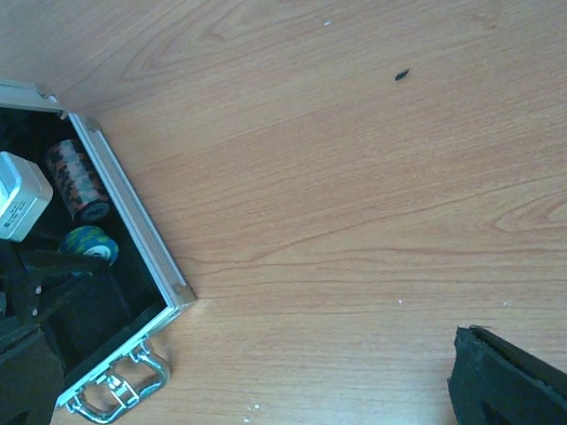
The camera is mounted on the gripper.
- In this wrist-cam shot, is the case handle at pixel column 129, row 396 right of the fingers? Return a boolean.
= False
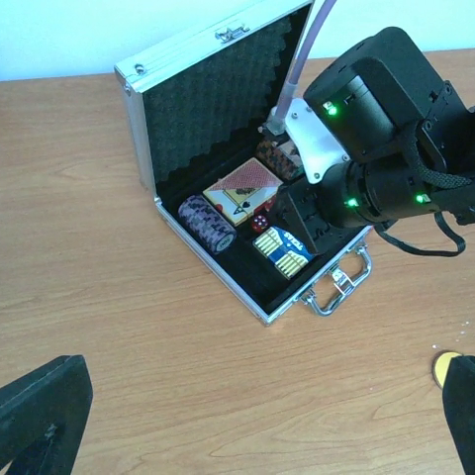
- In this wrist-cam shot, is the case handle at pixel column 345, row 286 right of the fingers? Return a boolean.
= True
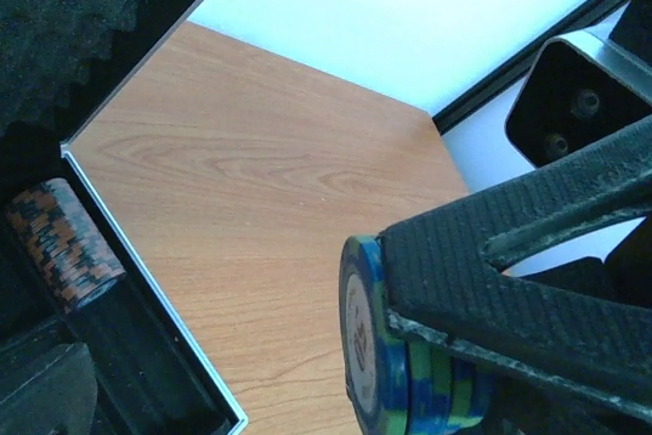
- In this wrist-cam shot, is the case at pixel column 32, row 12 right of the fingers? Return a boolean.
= False
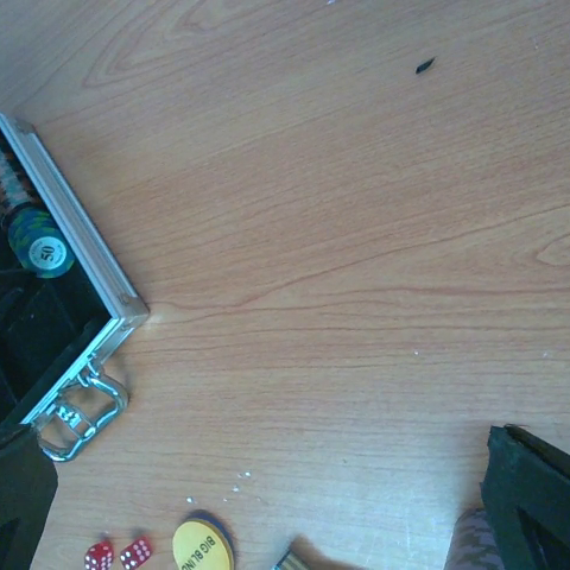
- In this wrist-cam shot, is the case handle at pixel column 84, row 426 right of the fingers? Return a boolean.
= False
